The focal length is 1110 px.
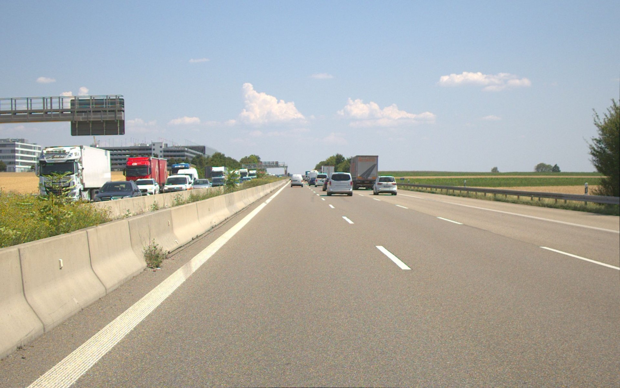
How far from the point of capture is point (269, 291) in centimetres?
1458

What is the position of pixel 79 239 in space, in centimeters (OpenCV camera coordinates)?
(-268, 57, 1297)

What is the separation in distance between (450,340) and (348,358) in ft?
4.86

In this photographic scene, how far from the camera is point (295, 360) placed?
9212 mm

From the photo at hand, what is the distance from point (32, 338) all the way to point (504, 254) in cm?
1344

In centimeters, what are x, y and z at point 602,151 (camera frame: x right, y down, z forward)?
(1596, -205, 5988)

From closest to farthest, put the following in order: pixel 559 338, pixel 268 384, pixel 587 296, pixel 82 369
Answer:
pixel 268 384 < pixel 82 369 < pixel 559 338 < pixel 587 296

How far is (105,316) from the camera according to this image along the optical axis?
1195cm

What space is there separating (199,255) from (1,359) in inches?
483

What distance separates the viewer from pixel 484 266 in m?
19.1

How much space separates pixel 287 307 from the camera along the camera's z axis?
12.9 meters

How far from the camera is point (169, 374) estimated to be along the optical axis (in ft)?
27.8

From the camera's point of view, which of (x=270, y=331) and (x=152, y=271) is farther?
(x=152, y=271)

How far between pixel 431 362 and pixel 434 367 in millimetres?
407

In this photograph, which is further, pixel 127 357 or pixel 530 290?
pixel 530 290

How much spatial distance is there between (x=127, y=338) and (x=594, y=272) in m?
9.97

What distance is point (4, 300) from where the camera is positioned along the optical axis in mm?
9497

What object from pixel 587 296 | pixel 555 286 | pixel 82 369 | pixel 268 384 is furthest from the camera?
pixel 555 286

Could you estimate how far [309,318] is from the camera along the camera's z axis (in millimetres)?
11857

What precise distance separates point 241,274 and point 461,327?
6.37 metres

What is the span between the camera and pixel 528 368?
29.0 feet

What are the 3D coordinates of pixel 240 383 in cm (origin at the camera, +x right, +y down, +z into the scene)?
(-50, 142, 815)
